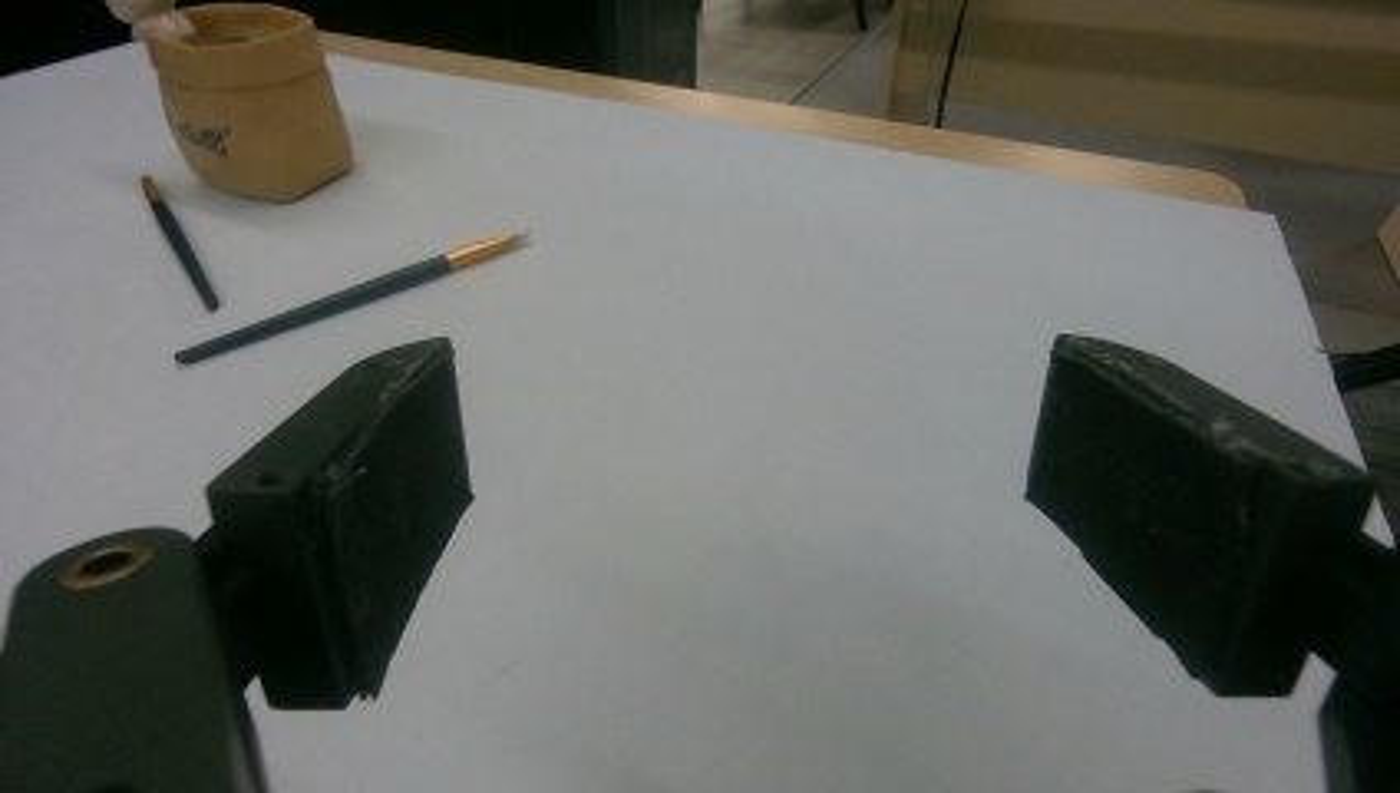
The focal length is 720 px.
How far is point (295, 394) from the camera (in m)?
0.260
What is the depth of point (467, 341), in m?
0.284
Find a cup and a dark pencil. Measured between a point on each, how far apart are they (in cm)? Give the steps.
Cup: pixel (255, 120), depth ~ 34.2 cm
Dark pencil: pixel (480, 252), depth ~ 32.7 cm
Offset in the image plane ~ 13.2 cm
Depth offset = 34.2 - 32.7 = 1.5 cm
Distance = sqrt(offset in the image plane**2 + depth offset**2) = sqrt(13.2**2 + 1.5**2) = 13.3 cm
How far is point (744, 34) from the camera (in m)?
3.129
